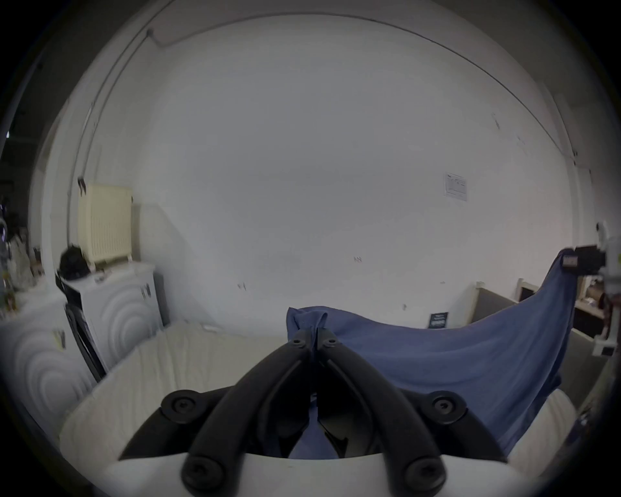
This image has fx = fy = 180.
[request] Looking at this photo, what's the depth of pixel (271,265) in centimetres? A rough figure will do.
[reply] 99 centimetres
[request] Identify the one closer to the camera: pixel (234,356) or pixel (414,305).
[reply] pixel (234,356)
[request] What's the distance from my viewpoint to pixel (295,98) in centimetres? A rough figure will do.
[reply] 87 centimetres
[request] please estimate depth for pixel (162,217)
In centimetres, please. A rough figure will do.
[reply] 97 centimetres
